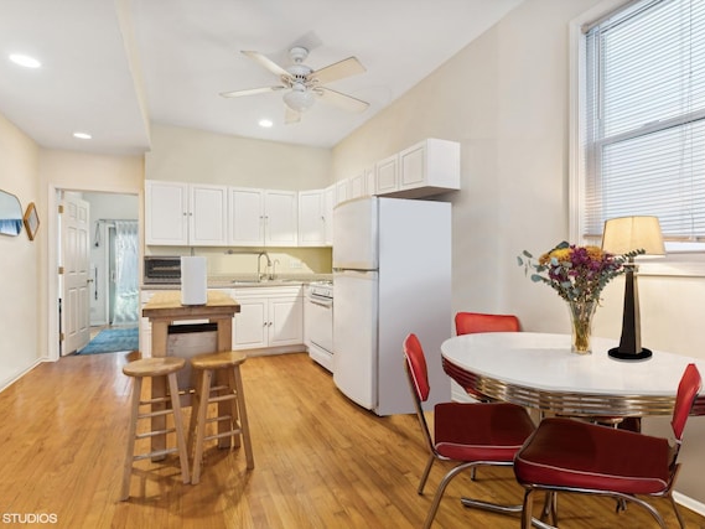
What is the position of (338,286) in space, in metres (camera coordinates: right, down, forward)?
(-0.12, 0.20, 3.50)

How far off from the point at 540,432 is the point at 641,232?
987mm

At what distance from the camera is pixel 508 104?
2.97 m

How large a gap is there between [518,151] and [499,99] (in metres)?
0.48

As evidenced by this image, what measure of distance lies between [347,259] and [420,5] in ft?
6.37

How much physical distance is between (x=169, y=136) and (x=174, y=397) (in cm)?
409

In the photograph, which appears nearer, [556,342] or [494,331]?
[556,342]

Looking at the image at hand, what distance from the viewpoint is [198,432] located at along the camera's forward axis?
211cm

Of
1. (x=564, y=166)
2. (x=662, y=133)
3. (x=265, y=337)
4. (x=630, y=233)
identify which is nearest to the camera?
(x=630, y=233)

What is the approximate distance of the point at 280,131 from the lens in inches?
210

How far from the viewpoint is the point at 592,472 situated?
1307mm

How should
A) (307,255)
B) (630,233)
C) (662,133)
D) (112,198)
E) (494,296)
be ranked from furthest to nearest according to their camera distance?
(112,198)
(307,255)
(494,296)
(662,133)
(630,233)

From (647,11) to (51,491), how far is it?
4111 mm

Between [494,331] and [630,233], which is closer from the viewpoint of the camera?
[630,233]

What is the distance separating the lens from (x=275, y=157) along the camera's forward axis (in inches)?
226

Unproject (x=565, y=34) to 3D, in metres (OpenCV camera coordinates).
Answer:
(1.38, -1.50, 2.56)

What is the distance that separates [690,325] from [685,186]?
70 cm

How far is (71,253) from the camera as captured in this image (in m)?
5.08

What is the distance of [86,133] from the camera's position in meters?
4.18

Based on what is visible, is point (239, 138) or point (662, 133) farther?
point (239, 138)

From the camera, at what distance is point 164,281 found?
473 centimetres

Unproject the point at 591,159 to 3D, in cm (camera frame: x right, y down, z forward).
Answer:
(148, -65, 244)

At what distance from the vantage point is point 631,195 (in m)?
2.25
